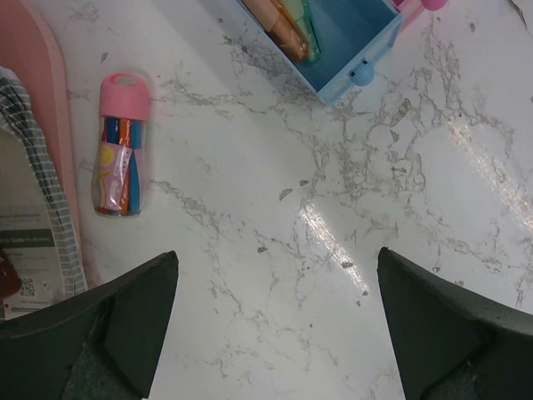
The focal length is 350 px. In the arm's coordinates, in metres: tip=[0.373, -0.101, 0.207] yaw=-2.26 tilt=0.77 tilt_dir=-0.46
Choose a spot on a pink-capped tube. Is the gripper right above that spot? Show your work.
Pink-capped tube: pixel (121, 144)
Going straight down, the gripper lands at: (322, 207)
Error right in the image ≈ -0.181 m
Error up in the image ≈ 0.061 m
Image right, in the arm's axes = (cos(yaw), sin(yaw)) = (cos(-2.26), sin(-2.26)) = (-0.636, -0.772)
Image up, in the arm's axes = (-sin(yaw), cos(yaw)) = (0.772, -0.636)
Move = error right · image right + error up · image up = -0.181 · (-0.636, -0.772) + 0.061 · (0.772, -0.636) = (0.162, 0.101) m
Target = tip + move = (0.373, -0.101) + (0.162, 0.101) = (0.535, 0.000) m
Length of the move = √(0.162² + 0.101²) = 0.191 m
Lined up (within 0.02 m)? 0.191 ≥ 0.02, so no
